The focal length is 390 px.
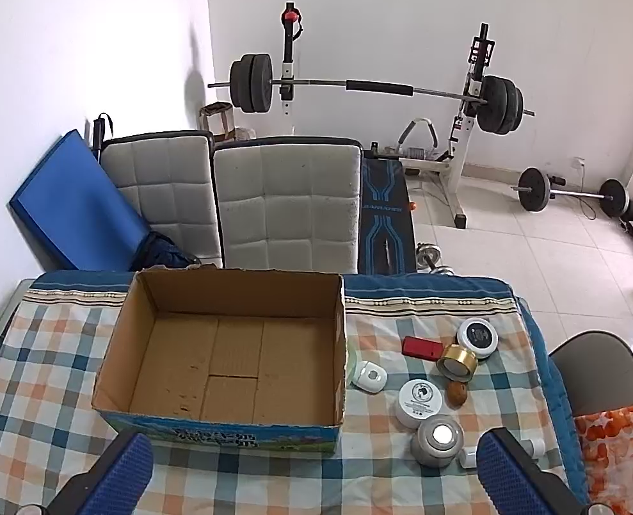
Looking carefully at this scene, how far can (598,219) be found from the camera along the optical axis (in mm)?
2313

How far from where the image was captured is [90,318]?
2.136ft

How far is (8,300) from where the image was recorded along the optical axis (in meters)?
0.717

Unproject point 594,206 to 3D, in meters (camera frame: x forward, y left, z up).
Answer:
(2.439, -2.119, 0.472)

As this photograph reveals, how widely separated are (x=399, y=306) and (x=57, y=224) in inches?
33.92

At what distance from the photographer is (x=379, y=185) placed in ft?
6.736

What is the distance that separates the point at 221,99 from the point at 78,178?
1622 mm

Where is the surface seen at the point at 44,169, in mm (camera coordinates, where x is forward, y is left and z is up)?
(810, 688, 252)

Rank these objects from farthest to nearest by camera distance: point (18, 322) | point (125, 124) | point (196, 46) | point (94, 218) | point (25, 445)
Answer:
point (196, 46) → point (125, 124) → point (94, 218) → point (18, 322) → point (25, 445)

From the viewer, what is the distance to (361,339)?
63.5cm

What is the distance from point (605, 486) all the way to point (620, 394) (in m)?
0.159

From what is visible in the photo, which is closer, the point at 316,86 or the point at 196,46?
the point at 196,46

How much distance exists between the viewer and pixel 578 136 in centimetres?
220.3

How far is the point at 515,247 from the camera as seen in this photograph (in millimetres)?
2003

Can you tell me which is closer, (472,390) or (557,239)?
(472,390)

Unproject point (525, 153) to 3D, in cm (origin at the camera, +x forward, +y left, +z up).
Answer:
(238.2, -143.7, 76.7)

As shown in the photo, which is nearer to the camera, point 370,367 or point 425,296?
point 370,367

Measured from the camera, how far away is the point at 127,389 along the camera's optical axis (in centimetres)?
53.2

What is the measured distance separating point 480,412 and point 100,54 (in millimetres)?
1444

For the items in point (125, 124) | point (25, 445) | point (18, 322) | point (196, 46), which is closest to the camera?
point (25, 445)

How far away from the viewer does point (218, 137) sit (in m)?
2.190

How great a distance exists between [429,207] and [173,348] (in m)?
1.913

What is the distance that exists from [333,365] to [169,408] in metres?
0.264
